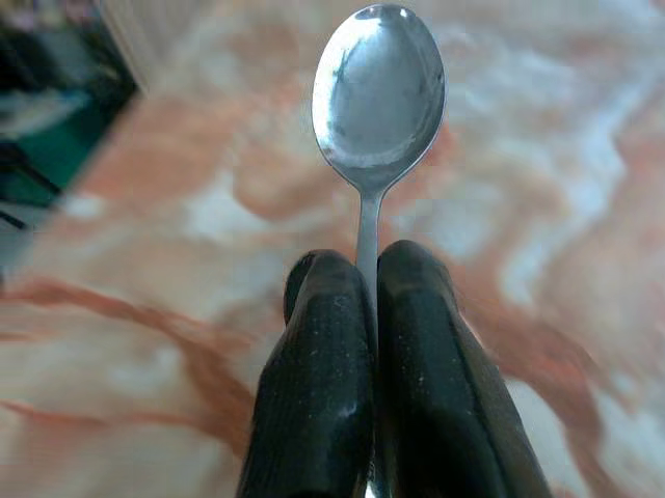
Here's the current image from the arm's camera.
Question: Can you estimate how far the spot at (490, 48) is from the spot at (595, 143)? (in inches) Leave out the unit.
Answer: 4.0

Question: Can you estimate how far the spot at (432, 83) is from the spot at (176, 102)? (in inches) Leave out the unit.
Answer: 7.3

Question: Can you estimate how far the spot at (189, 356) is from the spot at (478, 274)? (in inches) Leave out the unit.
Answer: 4.0

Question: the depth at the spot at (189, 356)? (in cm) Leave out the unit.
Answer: 13.6

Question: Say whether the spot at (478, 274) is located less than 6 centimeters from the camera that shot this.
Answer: no

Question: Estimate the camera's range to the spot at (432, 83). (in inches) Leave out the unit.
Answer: 4.6

